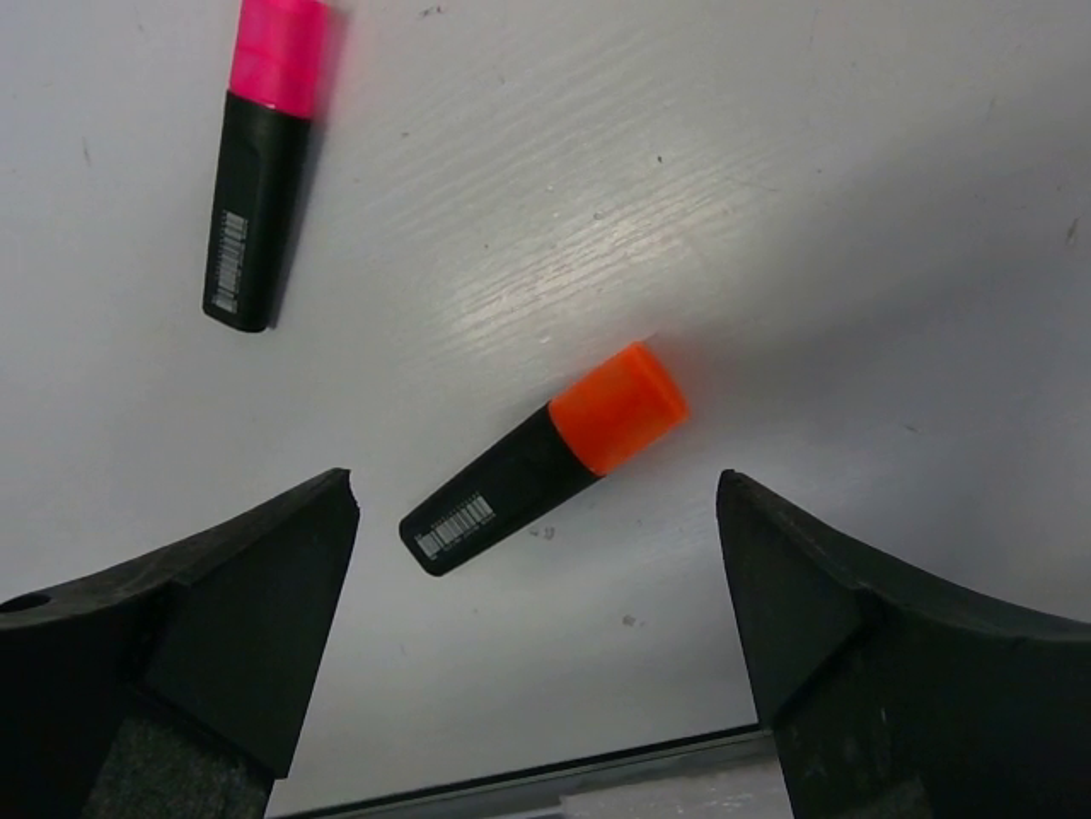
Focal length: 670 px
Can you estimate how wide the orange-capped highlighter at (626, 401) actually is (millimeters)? The orange-capped highlighter at (626, 401): about 26 millimeters.
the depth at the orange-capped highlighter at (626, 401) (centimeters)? The depth is 18.3 centimeters.
